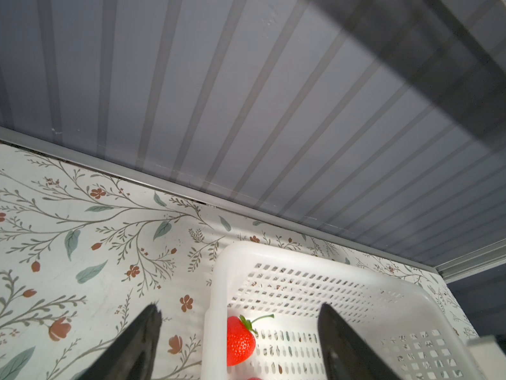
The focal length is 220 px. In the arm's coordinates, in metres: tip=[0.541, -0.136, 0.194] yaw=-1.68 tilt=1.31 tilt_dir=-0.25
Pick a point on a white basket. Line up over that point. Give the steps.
White basket: at (218, 266)
Going straight down, the gripper lands at: (155, 377)
Error right in the picture ≈ 0.017 m
Error up in the picture ≈ 0.059 m
Picture right, in the arm's axes = (cos(yaw), sin(yaw)) = (cos(-1.68), sin(-1.68)) = (-0.109, -0.994)
Picture up, in the arm's axes = (-sin(yaw), cos(yaw)) = (0.994, -0.109)
Move = error right × picture right + error up × picture up = 0.017 × (-0.109, -0.994) + 0.059 × (0.994, -0.109) = (0.057, -0.023) m
Target = tip + move = (0.541, -0.136) + (0.057, -0.023) = (0.598, -0.159) m
Distance to move = √(0.057² + (-0.023)²) = 0.061 m
Lined up to begin with (within 0.02 m)? 0.061 ≥ 0.02, so no
